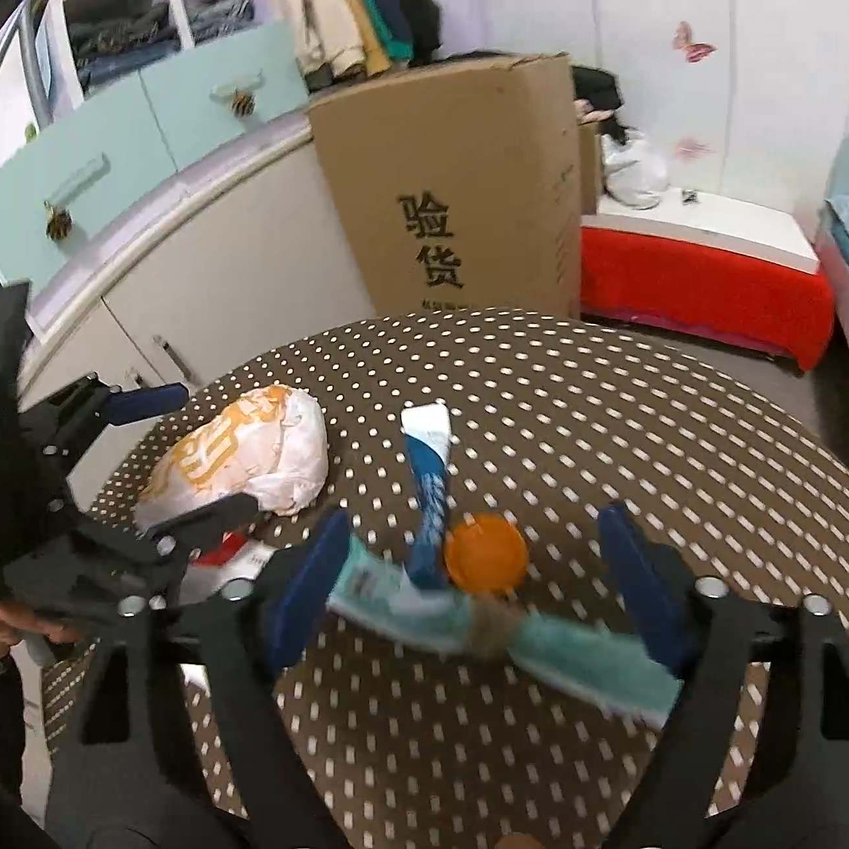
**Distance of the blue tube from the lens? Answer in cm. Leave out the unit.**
15.6

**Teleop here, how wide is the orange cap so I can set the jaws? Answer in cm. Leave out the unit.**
3.2

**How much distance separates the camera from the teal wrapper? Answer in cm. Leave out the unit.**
11.9

